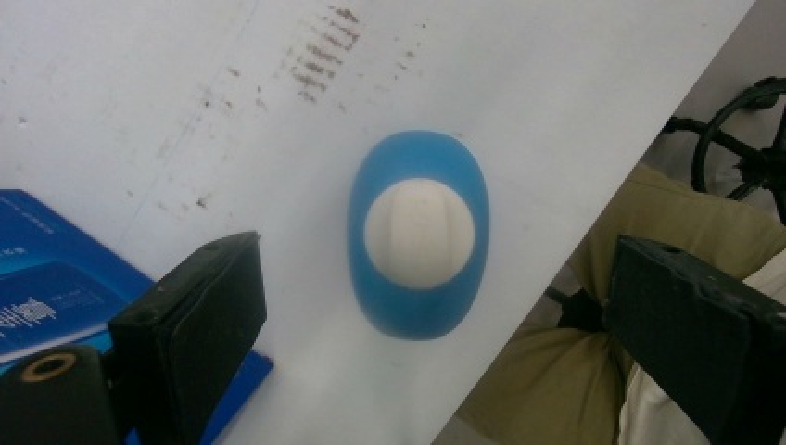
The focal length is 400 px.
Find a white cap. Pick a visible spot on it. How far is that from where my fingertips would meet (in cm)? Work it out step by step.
Where the fingertips would meet: pixel (428, 249), depth ≈ 11.4 cm
White cap: pixel (419, 230), depth ≈ 11.2 cm
Forward = object depth − fingertip depth = 11.2 − 11.4 = -0.2 cm
Right of the fingertips ≈ -0.2 cm
Down from the fingertips ≈ -0.5 cm
Distance = √(forward² + right² + down²) = √((-0.2)² + (-0.2)² + (-0.5)²) = 0.6 cm
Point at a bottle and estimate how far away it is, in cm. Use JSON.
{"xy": [418, 306], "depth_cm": 13.8}
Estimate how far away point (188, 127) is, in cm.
30.8
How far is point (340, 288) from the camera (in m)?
0.32
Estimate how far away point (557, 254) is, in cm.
30.7
